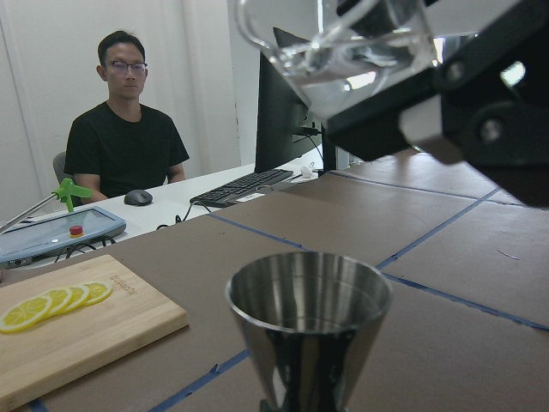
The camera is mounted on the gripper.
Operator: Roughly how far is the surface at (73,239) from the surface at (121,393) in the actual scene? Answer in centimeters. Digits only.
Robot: 67.2
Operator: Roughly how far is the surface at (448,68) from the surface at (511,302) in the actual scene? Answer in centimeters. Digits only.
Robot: 45.4
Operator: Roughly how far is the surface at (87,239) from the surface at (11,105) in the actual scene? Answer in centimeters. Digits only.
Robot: 167.6
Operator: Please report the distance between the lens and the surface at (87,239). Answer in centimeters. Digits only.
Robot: 94.7
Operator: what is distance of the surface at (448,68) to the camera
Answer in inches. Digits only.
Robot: 3.6
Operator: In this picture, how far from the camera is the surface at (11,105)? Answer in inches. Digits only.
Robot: 84.6
